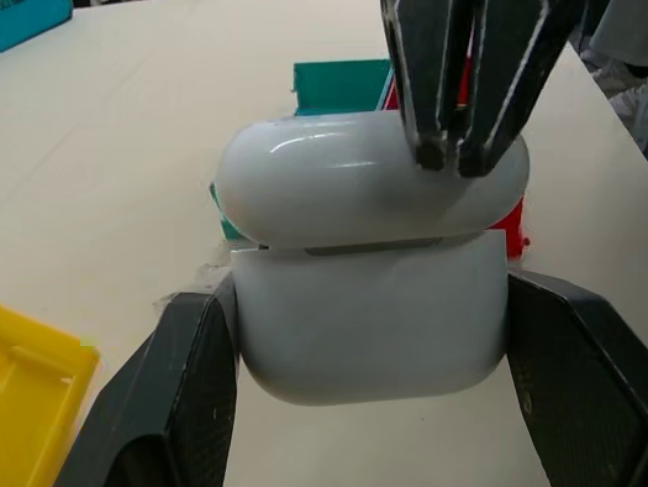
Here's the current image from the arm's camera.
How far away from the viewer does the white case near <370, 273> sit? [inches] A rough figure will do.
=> 3in
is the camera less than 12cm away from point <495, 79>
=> yep
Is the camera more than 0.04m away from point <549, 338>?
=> yep
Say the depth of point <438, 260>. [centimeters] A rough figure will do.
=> 8cm
